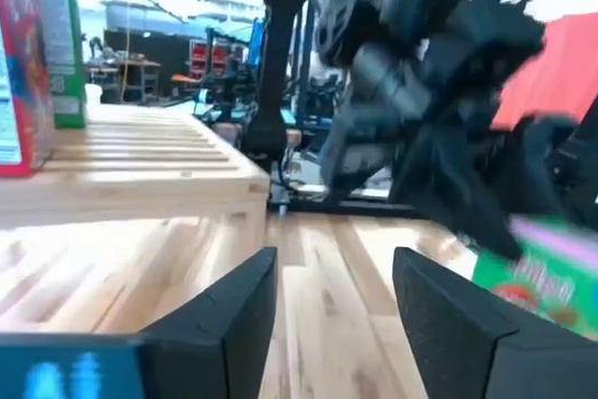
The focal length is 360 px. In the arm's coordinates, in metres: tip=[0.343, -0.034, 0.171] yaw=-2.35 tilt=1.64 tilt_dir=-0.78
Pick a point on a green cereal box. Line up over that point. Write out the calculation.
Green cereal box: pixel (63, 57)
Where the gripper would land: below the picture
Gap right in the picture: about -0.228 m
Gap up in the picture: about 0.228 m
Picture right, in the arm's axes = (cos(yaw), sin(yaw)) = (cos(-2.35), sin(-2.35)) = (-0.703, -0.711)
Picture up, in the arm's axes = (-sin(yaw), cos(yaw)) = (0.711, -0.703)
Move = gap right * picture right + gap up * picture up = -0.228 * (-0.703, -0.711) + 0.228 * (0.711, -0.703) = (0.322, 0.002) m
Goal = tip + move = (0.343, -0.034) + (0.322, 0.002) = (0.665, -0.032) m
Distance to move = sqrt(0.322^2 + 0.002^2) = 0.322 m
Already lined up (within 0.02 m)? 0.322 >= 0.02, so no
